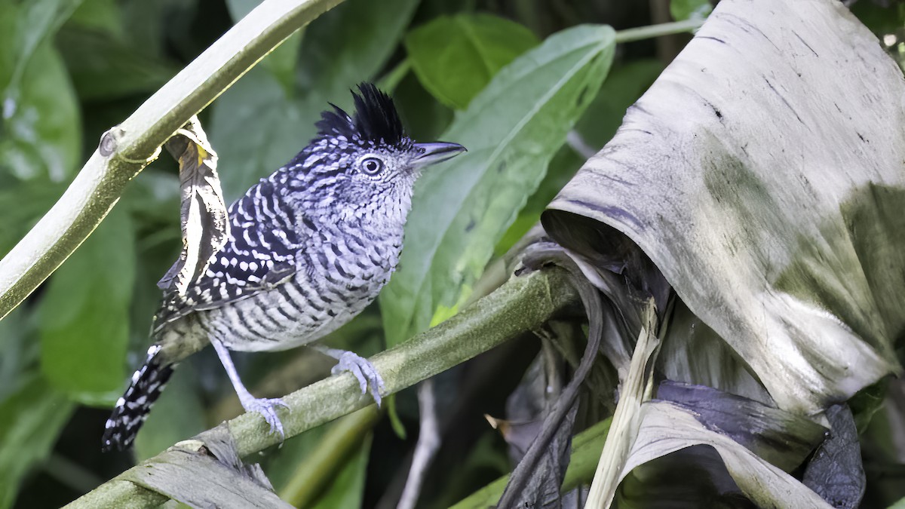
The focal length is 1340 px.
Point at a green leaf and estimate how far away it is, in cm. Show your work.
Pixel: (492, 172)
Endpoints: (388, 343), (589, 26)
Size in pixels = √((589 − 388)² + (343 − 26)²) = 375 px
Actual size ≈ 12.6 cm
Distance = focal length × actual size ÷ size in pixels = 1340 × 12.6 ÷ 375 = 45.0 cm
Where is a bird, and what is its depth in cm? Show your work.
Pixel: (294, 259)
Endpoints: (121, 449), (406, 134)
Size in pixels = √((406 − 121)² + (449 − 134)²) = 425 px
Actual size ≈ 14.7 cm
Distance = focal length × actual size ÷ size in pixels = 1340 × 14.7 ÷ 425 = 46.3 cm
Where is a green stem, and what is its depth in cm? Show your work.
Pixel: (393, 367)
Endpoints: (74, 508), (570, 287)
Size in pixels = √((570 − 74)² + (508 − 287)²) = 543 px
Actual size ≈ 15.9 cm
Distance = focal length × actual size ÷ size in pixels = 1340 × 15.9 ÷ 543 = 39.2 cm
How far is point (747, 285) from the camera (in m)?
0.363
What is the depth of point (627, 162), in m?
0.366
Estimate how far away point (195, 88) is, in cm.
31.2
